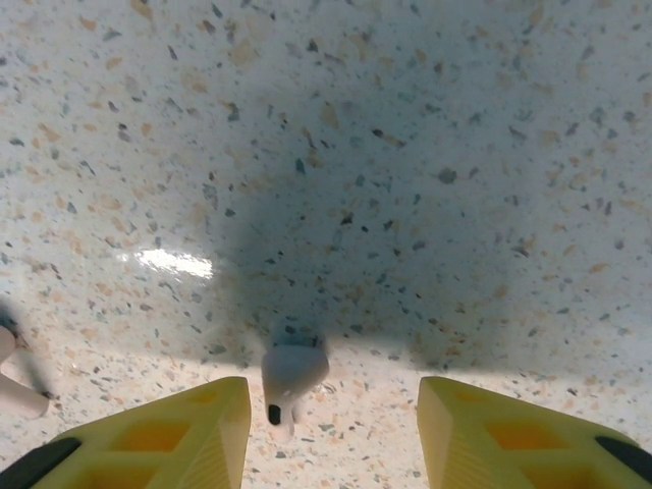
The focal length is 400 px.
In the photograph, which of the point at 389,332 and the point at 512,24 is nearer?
the point at 512,24

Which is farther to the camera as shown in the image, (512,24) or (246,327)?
(246,327)

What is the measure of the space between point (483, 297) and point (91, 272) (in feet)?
0.308

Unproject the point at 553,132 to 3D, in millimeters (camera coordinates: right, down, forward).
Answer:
(45, -23, 79)

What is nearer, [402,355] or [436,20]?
[436,20]

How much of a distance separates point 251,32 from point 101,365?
0.301 feet

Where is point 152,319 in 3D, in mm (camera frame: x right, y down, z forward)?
(-44, 18, 100)

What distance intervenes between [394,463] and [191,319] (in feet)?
0.232

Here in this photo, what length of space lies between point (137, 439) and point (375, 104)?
0.077 metres

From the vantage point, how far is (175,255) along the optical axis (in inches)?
3.67

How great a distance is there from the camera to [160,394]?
10.9cm

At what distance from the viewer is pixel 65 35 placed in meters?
0.077

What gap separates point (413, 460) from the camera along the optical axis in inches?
4.46

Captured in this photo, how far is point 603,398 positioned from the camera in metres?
0.102

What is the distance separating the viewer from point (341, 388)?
10.5 centimetres

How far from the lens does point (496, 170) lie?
0.269 feet

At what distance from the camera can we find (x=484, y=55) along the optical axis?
0.074 m

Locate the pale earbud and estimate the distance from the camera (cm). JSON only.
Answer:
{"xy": [292, 375], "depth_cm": 9.0}
